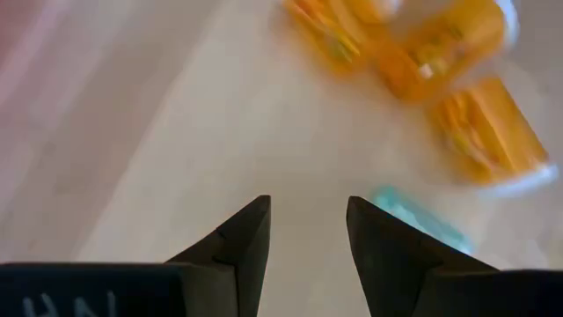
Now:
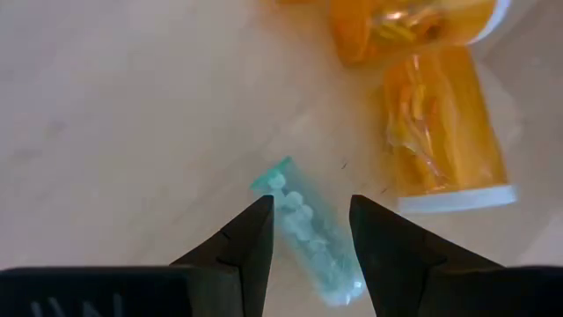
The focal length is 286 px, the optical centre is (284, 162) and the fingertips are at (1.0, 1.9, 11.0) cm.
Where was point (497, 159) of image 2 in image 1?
[536, 144]
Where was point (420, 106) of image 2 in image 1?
[464, 115]
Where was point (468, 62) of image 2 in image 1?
[496, 77]
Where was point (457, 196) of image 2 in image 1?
[515, 178]
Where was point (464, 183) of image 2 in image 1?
[517, 168]
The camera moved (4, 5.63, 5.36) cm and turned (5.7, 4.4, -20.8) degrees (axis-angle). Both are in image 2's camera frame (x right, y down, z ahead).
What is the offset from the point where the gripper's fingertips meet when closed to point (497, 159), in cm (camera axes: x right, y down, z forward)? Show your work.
In image 1: (536, 144)
Lens distortion: small
Corrected for the turn = (536, 144) rotated by (-5.7, -4.4, 20.8) degrees = (489, 255)
Disparity in y = 255 - 159 = 96 px
Pixels from centre = 255 - 162 = 93 px
Depth = (focal length × move down - pixels from centre × move ahead) / disparity = (286 × 5.63 - 93 × 5.36) / 96 = (1610.18 - 498.48) / 96 = 1111.7 / 96 = 11.6 cm
Right of the camera ≈ 8.8 cm
Down from the camera ≈ -0.1 cm
From the fingertips = (right, down, depth) - fingertips = (8.8, -0.1, 11.6) - (1.0, 1.9, 11.0) = (7.8, -2.0, 0.6) cm
Between the fingers? no
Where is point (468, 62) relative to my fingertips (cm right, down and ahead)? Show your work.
In image 1: (496, 77)
Lens distortion: small
Corrected for the turn = (496, 77) rotated by (-5.7, -4.4, 20.8) degrees = (472, 181)
Disparity in y = 181 - 62 = 119 px
Pixels from centre = 181 - 162 = 19 px
Depth = (focal length × move down - pixels from centre × move ahead) / disparity = (286 × 5.63 - 19 × 5.36) / 119 = (1610.18 - 101.84) / 119 = 1508.34 / 119 = 12.7 cm
Right of the camera = (x - centre x) × depth / focal length = (468 - 284) × 12.7 / 286 = 8.2 cm
Down from the camera = (y - centre y) × depth / focal length = (62 - 162) × 12.7 / 286 = -4.4 cm
From the fingertips = (right, down, depth) - fingertips = (8.2, -4.4, 12.7) - (1.0, 1.9, 11.0) = (7.2, -6.3, 1.7) cm
Between the fingers? no
